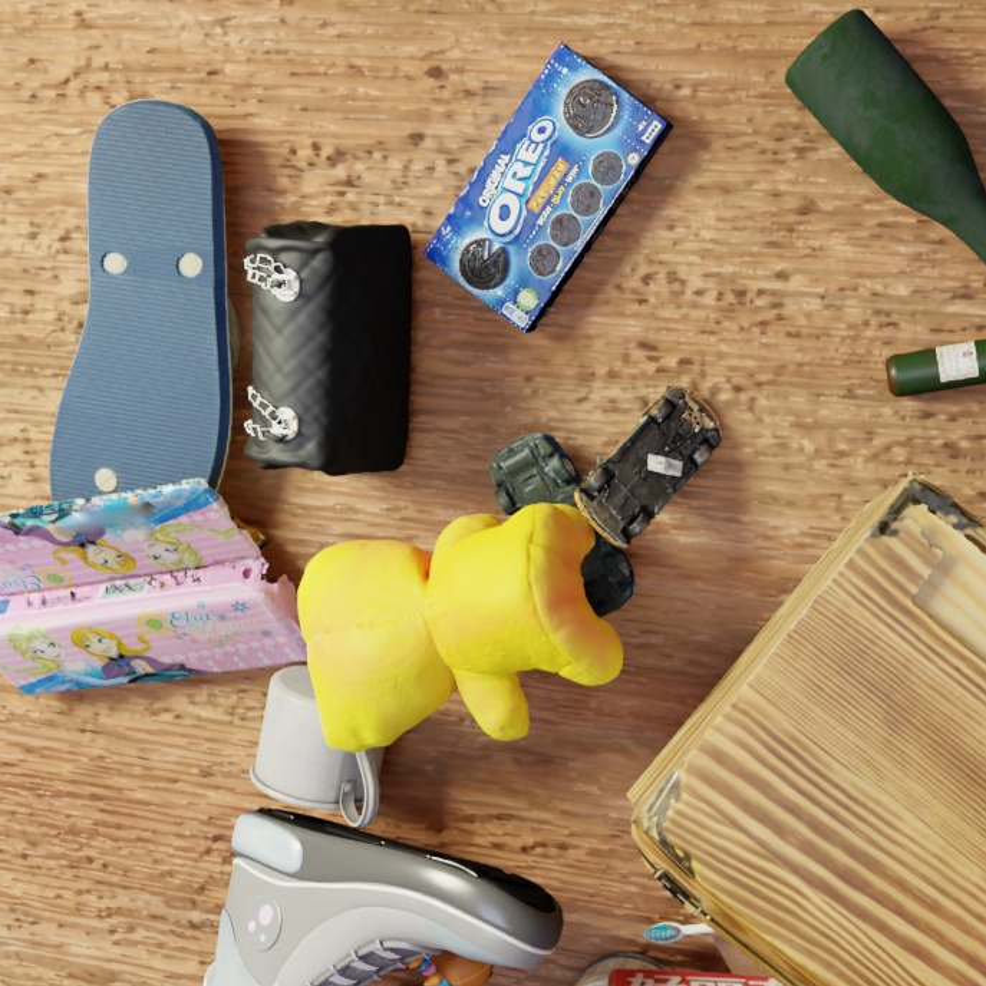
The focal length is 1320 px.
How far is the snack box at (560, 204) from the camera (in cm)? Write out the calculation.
Endpoints: (615, 81), (471, 294)
True size ≈ 15.3 cm
Size in the image = √((615 - 471)² + (294 - 81)²) = 257 px
Distance from the camera = focal length × true size / size in the image = 1320 × 15.3 / 257 = 78.6 cm
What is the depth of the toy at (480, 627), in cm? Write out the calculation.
Endpoints: (315, 696), (616, 631)
True size ≈ 17.7 cm
Size in the image = √((616 - 315)² + (696 - 631)²) = 308 px
Distance from the camera = focal length × true size / size in the image = 1320 × 17.7 / 308 = 75.9 cm
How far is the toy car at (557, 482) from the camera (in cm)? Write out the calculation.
Endpoints: (509, 443), (614, 612)
True size ≈ 12.2 cm
Size in the image = √((614 - 509)² + (612 - 443)²) = 199 px
Distance from the camera = focal length × true size / size in the image = 1320 × 12.2 / 199 = 80.9 cm
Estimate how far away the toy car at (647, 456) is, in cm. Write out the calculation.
Endpoints: (705, 404), (594, 527)
True size ≈ 9.9 cm
Size in the image = √((705 - 594)² + (527 - 404)²) = 166 px
Distance from the camera = focal length × true size / size in the image = 1320 × 9.9 / 166 = 78.7 cm
